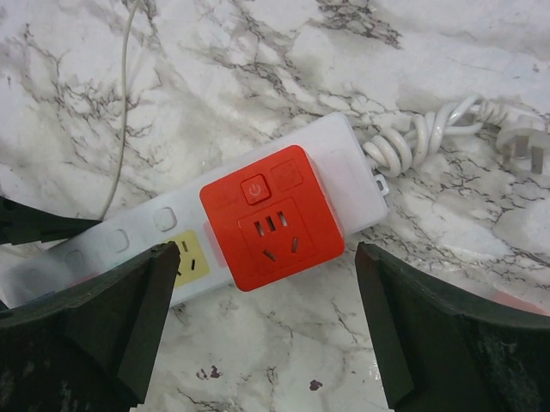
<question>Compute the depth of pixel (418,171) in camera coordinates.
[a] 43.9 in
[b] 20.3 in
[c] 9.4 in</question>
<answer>c</answer>
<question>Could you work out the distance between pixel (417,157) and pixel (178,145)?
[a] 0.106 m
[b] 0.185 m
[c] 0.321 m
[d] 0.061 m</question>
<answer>b</answer>
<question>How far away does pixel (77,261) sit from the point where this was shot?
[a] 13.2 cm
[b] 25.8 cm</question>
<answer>b</answer>
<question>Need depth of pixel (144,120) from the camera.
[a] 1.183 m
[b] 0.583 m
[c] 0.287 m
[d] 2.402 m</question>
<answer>c</answer>
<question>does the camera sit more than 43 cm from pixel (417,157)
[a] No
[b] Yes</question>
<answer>a</answer>
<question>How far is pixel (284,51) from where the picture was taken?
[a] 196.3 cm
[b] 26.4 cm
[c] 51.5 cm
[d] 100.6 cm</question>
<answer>b</answer>
